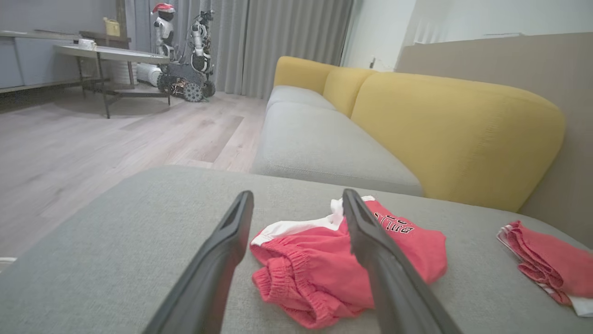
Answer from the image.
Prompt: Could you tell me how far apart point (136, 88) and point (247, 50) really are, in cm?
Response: Just about 156.4 cm.

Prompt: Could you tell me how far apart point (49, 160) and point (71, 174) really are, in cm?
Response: Just about 18.3 cm.

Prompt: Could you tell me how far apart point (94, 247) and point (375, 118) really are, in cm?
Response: Just about 129.5 cm.

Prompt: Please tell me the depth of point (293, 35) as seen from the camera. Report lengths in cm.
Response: It's about 323.1 cm away.

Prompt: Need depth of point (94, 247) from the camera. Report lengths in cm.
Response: Roughly 26.8 cm from the viewpoint.

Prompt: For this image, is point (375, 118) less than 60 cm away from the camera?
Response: No.

